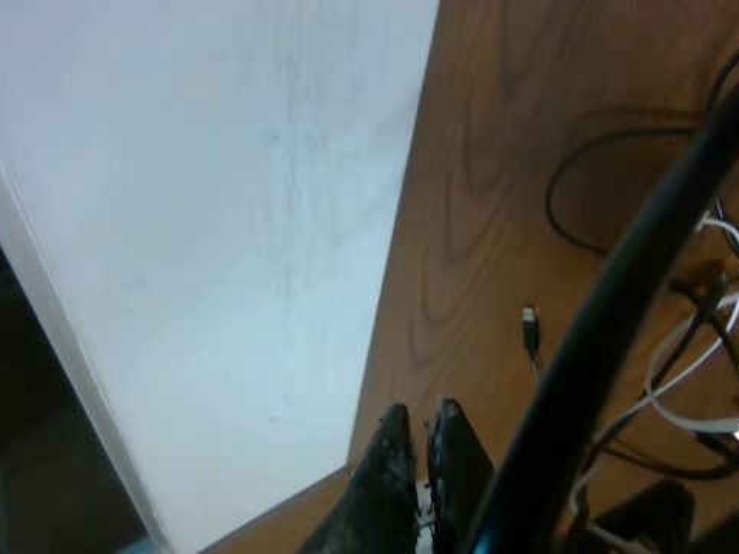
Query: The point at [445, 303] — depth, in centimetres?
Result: 58.1 centimetres
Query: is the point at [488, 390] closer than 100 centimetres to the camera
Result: Yes
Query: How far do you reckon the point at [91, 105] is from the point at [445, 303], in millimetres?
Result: 388 millimetres
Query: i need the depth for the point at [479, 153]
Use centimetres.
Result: 46.0 centimetres
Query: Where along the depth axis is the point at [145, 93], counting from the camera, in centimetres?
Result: 37.2 centimetres
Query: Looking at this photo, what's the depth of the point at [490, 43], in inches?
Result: 16.2 inches
